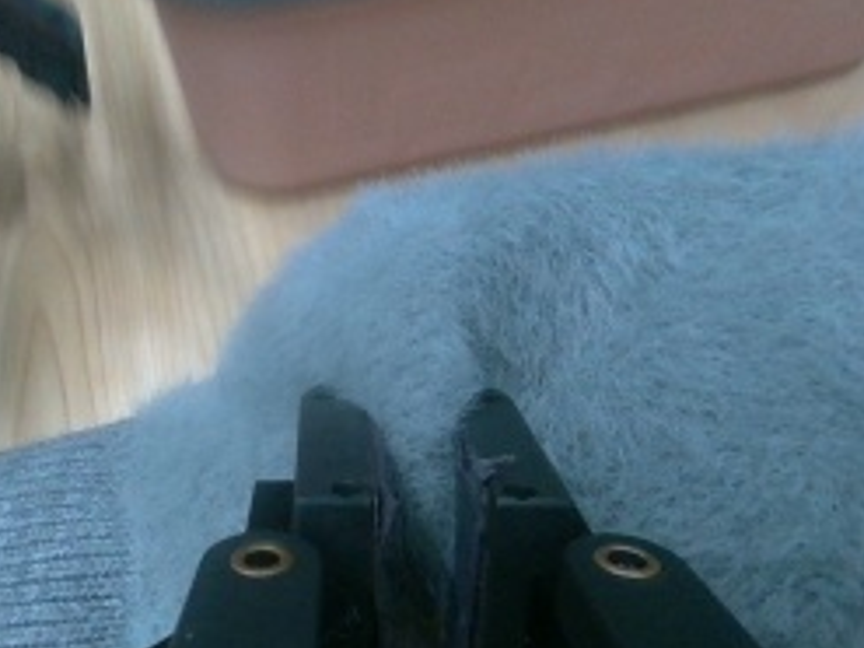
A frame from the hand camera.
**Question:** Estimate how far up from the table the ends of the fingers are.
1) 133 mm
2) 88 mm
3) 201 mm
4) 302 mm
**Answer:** 2)

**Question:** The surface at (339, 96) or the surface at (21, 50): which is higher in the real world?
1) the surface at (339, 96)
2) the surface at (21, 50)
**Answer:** 2)

